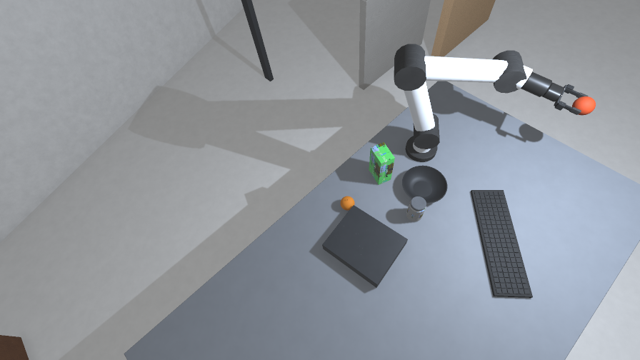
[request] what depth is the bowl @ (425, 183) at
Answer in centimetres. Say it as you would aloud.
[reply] one hundred forty-one centimetres
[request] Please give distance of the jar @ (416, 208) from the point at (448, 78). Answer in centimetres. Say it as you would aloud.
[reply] forty-nine centimetres
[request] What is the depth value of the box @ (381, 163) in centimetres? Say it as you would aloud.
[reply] one hundred twenty-nine centimetres
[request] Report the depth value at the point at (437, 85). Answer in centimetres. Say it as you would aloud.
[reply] one hundred seventy-one centimetres
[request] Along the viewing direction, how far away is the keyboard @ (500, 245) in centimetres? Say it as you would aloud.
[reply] one hundred twenty-three centimetres
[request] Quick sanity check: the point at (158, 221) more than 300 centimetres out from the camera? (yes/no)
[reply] no
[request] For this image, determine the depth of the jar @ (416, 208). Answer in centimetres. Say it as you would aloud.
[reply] one hundred twenty-three centimetres
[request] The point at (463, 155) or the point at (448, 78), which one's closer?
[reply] the point at (448, 78)
